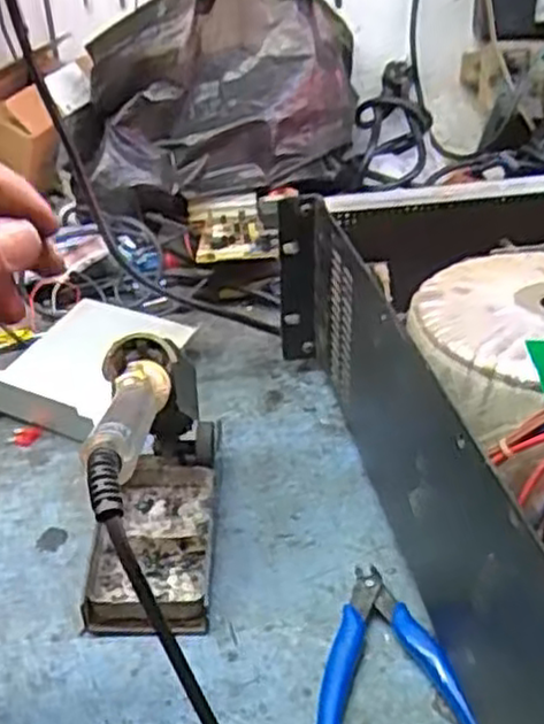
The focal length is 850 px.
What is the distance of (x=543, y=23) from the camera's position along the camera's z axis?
93.1 cm

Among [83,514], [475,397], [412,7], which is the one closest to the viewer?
[475,397]

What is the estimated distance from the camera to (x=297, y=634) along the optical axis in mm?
451

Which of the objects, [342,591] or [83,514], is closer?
[342,591]

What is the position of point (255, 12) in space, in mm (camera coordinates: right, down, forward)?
(-17, -352, 878)

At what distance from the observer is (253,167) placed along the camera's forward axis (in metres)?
0.877

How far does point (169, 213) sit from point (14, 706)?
582mm

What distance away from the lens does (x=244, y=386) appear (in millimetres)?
688

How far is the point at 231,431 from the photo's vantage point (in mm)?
628

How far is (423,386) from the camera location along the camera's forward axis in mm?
411

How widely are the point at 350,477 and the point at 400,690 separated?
0.177m

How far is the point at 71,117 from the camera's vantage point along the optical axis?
94.3cm

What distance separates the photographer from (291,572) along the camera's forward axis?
0.494 m

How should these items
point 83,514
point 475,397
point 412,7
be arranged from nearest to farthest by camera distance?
point 475,397 → point 83,514 → point 412,7

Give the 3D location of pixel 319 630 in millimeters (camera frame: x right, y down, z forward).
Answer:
(26, 146, 453)

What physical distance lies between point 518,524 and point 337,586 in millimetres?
189

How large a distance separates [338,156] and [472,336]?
53.4 centimetres

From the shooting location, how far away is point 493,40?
0.940m

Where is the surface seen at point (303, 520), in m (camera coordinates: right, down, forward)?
(0.020, 0.101, 0.534)

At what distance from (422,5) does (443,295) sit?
59.0 centimetres

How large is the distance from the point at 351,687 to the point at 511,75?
749 millimetres

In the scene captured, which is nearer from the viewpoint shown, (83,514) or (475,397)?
(475,397)
